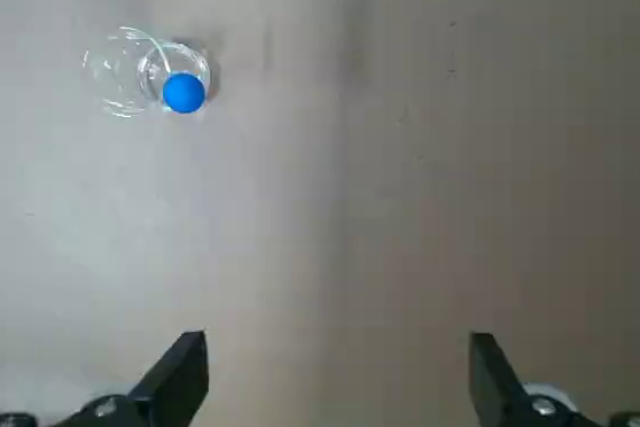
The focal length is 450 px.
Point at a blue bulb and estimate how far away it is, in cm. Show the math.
Pixel: (185, 94)
Edges: (163, 92), (204, 92)
Span in the image = 204 − 163 = 41 px
Actual span ≈ 4.0 cm
Depth = focal length × actual span / span in the image = 450 × 4.0 / 41 = 43.9 cm
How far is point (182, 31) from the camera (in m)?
0.562
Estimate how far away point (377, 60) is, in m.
0.560
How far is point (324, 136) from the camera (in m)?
0.580
